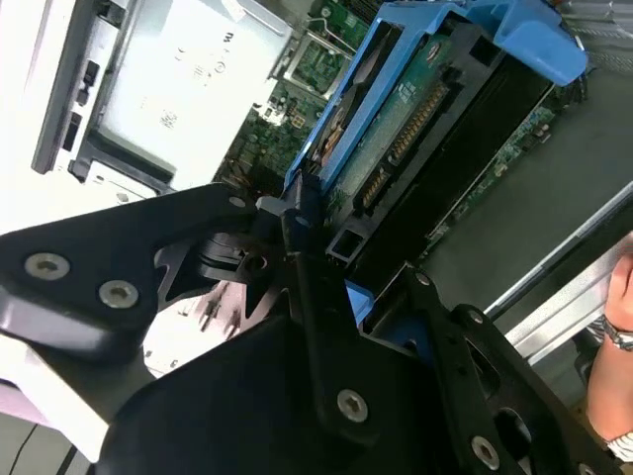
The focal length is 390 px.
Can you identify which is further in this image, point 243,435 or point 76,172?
point 76,172

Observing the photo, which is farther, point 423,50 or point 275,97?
point 275,97

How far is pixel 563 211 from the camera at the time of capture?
0.30 metres

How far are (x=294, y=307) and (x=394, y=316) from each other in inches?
1.71

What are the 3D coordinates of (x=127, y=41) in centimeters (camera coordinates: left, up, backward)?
(10.5, 10.9, -21.8)

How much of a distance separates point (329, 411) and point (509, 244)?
32.1 cm

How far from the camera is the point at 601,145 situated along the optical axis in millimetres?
304

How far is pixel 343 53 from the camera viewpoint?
34.5 cm

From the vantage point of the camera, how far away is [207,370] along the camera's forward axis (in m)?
0.07

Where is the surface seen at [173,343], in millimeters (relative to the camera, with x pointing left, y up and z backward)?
(207, -159, -575)

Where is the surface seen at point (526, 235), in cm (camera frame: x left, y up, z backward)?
(-17.5, 0.1, -32.3)

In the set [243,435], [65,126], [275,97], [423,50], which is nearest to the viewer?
[243,435]

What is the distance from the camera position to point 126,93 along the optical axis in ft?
0.77

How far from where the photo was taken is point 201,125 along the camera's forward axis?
0.24 meters

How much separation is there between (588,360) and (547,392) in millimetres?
701

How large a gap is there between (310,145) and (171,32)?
0.337 feet

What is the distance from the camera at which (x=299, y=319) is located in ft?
0.26

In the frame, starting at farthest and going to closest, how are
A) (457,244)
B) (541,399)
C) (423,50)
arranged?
(457,244), (423,50), (541,399)

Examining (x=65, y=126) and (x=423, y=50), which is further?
(x=65, y=126)

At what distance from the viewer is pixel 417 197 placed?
0.385 feet

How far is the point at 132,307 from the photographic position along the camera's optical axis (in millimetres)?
67

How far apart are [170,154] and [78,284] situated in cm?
20.6

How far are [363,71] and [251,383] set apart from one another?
0.15 metres
